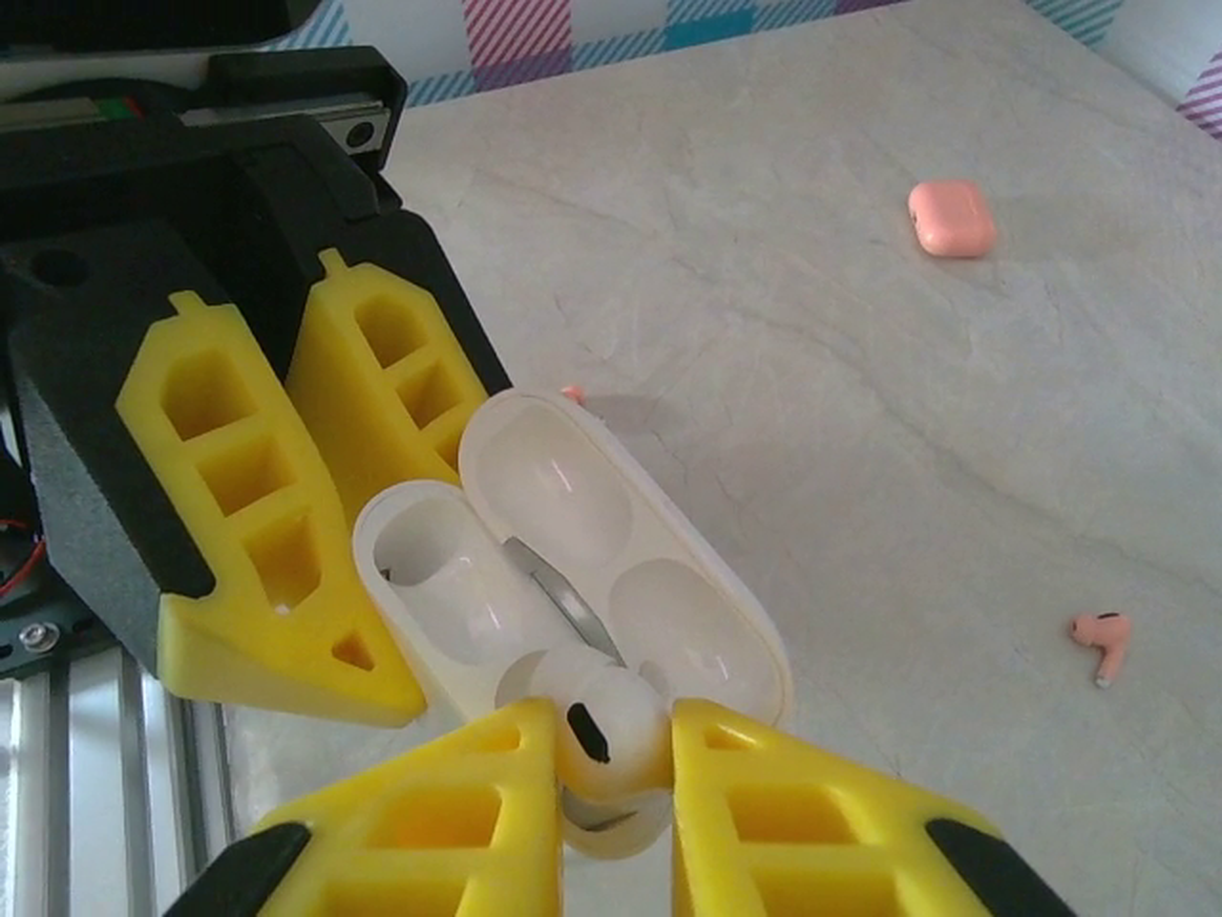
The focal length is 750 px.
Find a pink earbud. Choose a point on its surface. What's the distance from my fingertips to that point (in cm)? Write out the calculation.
Where the fingertips would meet: at (614, 744), depth ≈ 9.3 cm
Pink earbud: at (1104, 631), depth ≈ 32.1 cm
Ahead = object depth − fingertip depth = 32.1 − 9.3 = 22.8 cm
Right of the fingertips ≈ 21.5 cm
Down from the fingertips ≈ 3.8 cm
Straight-line distance = √(ahead² + right² + down²) = √(22.8² + 21.5² + 3.8²) = 31.6 cm
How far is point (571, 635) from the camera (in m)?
0.106
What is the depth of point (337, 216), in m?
0.114
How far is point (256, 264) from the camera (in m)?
0.114
